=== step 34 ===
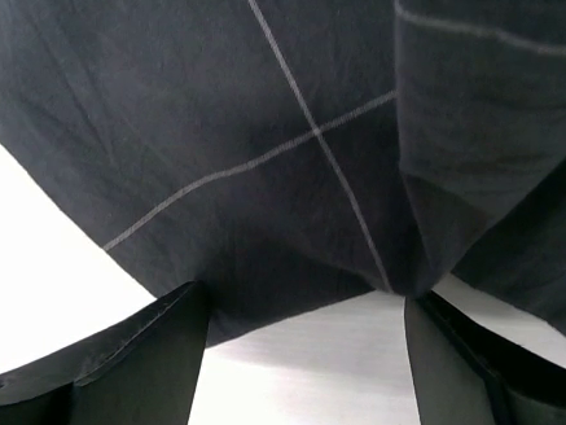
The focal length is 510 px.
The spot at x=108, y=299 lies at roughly 18 cm from the camera.
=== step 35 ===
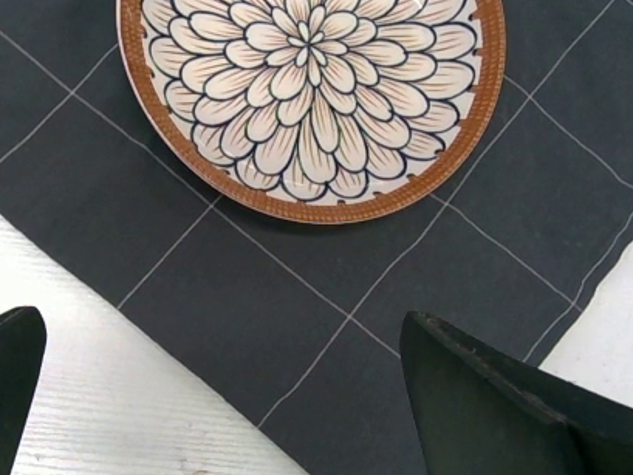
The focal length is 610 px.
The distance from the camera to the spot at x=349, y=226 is 34 cm.
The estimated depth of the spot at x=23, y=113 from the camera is 30 cm.
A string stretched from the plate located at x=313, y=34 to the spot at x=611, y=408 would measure 29 cm.
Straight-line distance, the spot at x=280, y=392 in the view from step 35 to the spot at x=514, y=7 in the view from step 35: 27 cm.
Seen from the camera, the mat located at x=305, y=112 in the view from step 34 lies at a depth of 12 cm.
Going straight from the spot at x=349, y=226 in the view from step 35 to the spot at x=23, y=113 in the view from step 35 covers 18 cm.
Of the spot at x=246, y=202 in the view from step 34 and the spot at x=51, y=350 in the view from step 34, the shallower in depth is the spot at x=246, y=202 in the view from step 34.
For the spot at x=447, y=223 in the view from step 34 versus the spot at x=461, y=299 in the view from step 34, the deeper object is the spot at x=461, y=299 in the view from step 34.
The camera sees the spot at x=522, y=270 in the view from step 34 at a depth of 13 cm.
